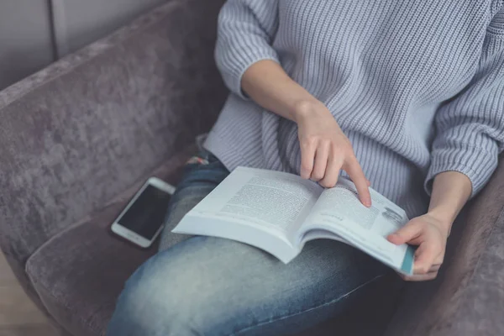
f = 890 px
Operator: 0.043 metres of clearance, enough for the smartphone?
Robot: no
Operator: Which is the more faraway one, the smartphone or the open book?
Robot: It's the smartphone.
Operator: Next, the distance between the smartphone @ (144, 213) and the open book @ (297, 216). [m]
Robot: 0.324 metres or so.
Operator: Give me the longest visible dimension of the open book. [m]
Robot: 0.254 metres end to end.
